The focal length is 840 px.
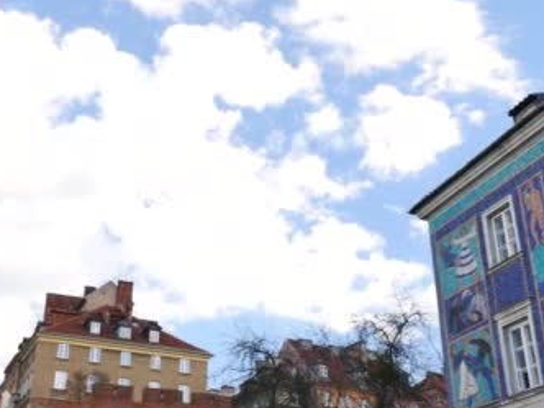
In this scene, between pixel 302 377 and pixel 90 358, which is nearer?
pixel 302 377

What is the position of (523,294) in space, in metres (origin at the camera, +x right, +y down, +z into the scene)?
(5.94, 2.13, 20.01)

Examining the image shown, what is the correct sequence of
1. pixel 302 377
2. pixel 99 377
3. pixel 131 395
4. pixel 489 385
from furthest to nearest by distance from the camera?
pixel 99 377
pixel 131 395
pixel 302 377
pixel 489 385

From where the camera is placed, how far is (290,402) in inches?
986

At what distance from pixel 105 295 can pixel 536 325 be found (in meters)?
49.0

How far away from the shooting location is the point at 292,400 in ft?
82.2

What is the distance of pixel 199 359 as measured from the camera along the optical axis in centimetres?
6090

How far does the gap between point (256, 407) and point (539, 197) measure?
10870mm

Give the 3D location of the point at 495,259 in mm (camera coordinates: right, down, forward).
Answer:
(5648, 1412, 21397)

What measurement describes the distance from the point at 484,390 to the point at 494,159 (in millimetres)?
5898

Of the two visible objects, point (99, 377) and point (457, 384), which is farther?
point (99, 377)

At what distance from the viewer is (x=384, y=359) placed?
84.1 ft

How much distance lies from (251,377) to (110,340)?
3382 centimetres

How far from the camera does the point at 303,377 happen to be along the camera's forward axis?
25.7 meters

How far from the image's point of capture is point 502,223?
71.1 ft

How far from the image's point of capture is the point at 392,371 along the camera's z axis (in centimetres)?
2547

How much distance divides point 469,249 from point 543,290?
10.7ft

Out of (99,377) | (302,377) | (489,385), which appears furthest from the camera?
(99,377)

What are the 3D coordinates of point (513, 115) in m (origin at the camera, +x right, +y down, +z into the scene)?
(6.34, -2.32, 22.28)

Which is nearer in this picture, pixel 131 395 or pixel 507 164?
pixel 507 164

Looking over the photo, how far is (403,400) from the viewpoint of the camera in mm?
26195

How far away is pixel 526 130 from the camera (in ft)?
68.5

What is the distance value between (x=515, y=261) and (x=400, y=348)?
6.38 metres
